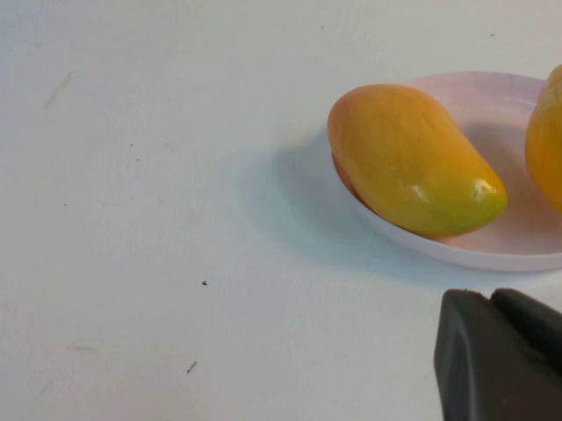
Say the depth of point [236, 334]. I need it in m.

I'd estimate 0.263 metres.

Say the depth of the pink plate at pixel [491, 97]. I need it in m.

I'd estimate 0.385 metres.

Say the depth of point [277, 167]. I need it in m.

I'd estimate 0.362 metres.

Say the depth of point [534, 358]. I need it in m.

I'd estimate 0.083 metres.

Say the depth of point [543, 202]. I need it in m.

I'd estimate 0.310 metres.

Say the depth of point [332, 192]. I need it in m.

I'd estimate 0.337 metres.

